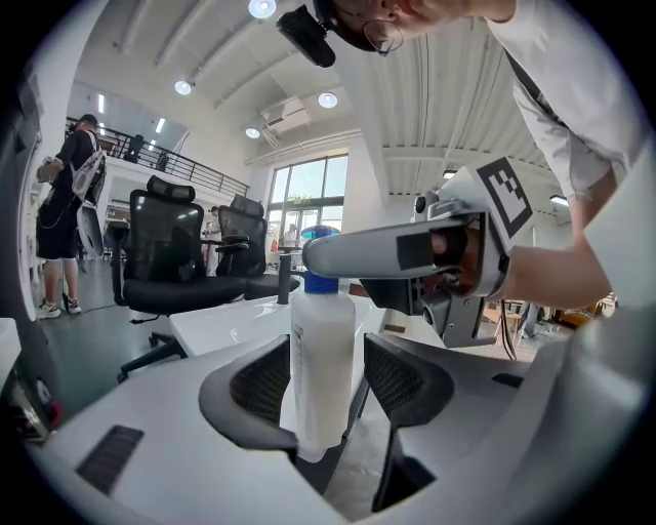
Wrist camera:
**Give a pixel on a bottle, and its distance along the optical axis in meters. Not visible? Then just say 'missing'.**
<323, 359>, 0.10 m

